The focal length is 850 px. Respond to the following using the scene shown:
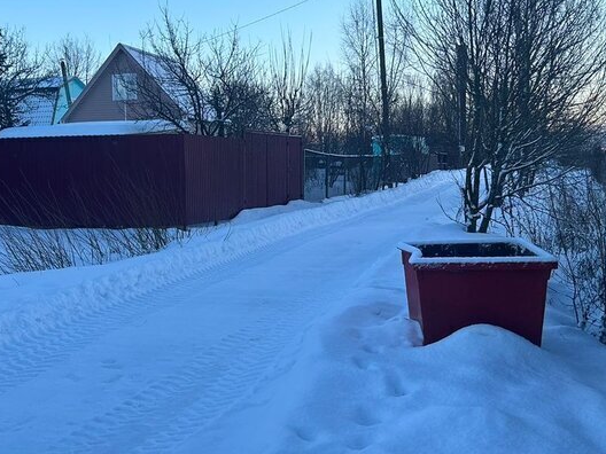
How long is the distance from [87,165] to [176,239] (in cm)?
664

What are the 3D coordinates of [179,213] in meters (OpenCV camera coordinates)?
(-2.98, -0.32, 20.24)

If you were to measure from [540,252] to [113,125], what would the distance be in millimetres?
22484

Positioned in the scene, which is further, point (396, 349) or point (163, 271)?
point (163, 271)

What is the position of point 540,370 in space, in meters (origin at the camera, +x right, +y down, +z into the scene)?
(1.50, 0.92, 5.53)

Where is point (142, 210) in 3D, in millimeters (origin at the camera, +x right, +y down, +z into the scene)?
(-3716, -386, 19407)

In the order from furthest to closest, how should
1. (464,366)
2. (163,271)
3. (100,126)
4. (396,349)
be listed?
(100,126) → (163,271) → (396,349) → (464,366)

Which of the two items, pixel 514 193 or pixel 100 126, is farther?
pixel 100 126

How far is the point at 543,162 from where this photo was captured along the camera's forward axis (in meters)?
12.8

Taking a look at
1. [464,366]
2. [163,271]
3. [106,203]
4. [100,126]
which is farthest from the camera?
[100,126]

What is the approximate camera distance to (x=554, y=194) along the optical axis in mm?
13184

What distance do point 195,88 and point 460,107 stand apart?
13.3m

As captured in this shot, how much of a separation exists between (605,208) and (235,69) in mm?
15775

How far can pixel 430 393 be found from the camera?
4.98 meters

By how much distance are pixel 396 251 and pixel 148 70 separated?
1487 cm

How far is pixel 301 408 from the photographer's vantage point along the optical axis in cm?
496

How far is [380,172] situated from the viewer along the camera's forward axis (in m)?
35.1

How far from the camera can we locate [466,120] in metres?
13.3

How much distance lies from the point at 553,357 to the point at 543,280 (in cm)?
56

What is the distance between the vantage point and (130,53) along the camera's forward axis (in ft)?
114

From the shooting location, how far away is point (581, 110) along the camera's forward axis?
13.0 metres

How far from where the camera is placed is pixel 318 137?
37.8m

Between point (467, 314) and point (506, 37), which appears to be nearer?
point (467, 314)
